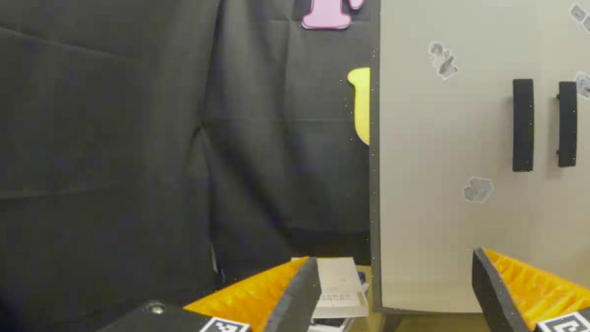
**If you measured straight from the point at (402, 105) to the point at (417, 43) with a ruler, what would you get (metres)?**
0.110

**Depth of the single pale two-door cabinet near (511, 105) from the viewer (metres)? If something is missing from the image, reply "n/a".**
0.373

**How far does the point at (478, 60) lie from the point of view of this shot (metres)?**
0.379

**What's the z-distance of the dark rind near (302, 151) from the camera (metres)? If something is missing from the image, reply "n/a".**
n/a

